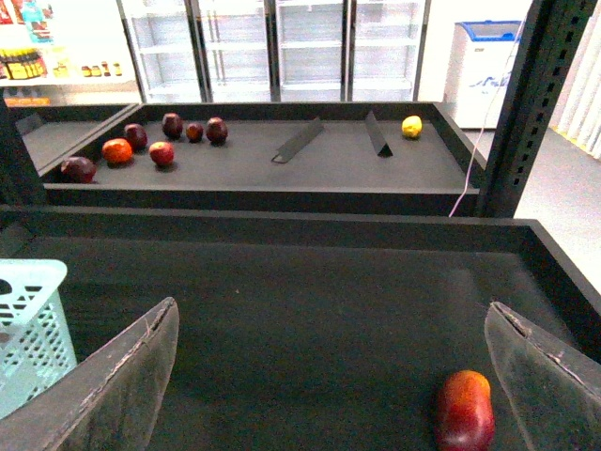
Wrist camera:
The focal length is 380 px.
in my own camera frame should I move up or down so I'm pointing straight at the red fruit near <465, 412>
In the camera picture, the jaws need to travel toward the red fruit near <465, 412> by going down.
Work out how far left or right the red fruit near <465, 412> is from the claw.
For the fingers to line up with the red fruit near <465, 412>, the hand should shift 7.5 inches to the right.
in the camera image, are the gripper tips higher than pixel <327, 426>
Yes.
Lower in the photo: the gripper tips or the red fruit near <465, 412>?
The red fruit near <465, 412> is lower in the photo.
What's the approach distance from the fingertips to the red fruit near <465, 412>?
The along-axis distance from the fingertips to the red fruit near <465, 412> works out to 7.9 inches.
